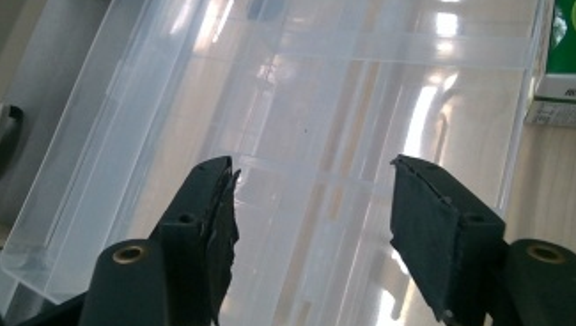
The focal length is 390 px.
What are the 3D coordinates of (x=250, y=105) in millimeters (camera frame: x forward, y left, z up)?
(416, 41, 62)

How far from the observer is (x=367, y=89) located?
0.367 m

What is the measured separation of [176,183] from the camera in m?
0.422

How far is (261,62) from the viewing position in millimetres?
427

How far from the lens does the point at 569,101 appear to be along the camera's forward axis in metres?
0.257

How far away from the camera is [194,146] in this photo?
42.8 cm

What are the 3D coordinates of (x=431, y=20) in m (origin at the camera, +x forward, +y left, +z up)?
(0.363, -0.134, 0.133)

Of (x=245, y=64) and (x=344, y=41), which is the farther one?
(x=245, y=64)

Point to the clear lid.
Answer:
(298, 84)

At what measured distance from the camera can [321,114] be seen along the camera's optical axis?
1.241 ft

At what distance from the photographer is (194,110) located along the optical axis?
1.456 feet

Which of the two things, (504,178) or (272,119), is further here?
(272,119)

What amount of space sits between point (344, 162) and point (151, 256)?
0.971ft

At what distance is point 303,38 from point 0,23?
3.736 feet

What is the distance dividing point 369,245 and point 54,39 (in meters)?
1.851

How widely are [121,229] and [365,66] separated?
1.057ft

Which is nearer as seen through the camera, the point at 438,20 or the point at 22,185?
the point at 438,20

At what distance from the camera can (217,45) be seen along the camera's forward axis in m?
0.461
